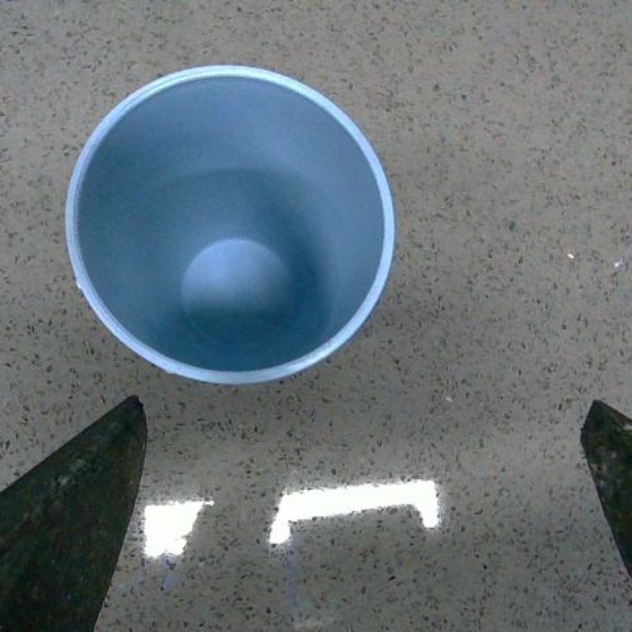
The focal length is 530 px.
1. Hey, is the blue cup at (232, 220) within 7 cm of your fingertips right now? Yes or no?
no
